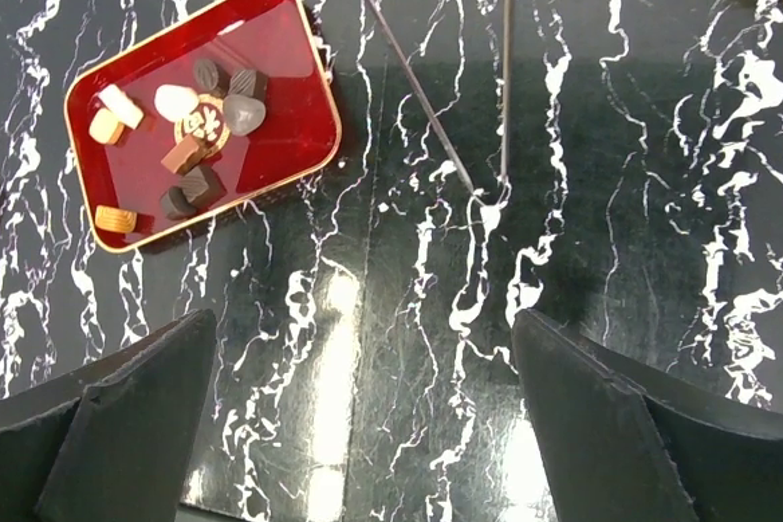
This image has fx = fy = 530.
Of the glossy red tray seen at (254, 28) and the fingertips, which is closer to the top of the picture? The glossy red tray seen at (254, 28) is closer to the top edge than the fingertips.
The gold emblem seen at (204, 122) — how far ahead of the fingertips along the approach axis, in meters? I'd say 0.292 m.
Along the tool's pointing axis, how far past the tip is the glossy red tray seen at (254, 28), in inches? Estimated 13.6 in.
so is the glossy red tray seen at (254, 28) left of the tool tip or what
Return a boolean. True
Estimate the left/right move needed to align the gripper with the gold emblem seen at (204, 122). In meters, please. Maybe 0.137 m to the left.
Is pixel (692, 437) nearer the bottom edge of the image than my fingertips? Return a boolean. True.
